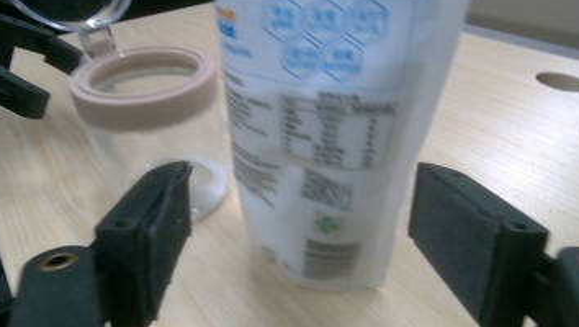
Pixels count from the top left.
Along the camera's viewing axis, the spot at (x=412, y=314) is 18.3 cm out.
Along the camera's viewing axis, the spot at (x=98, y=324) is 4.8 cm out.
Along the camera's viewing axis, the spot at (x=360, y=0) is 10.0 cm out.
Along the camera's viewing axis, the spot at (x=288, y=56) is 11.3 cm out.
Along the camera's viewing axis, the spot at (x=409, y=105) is 12.0 cm out.
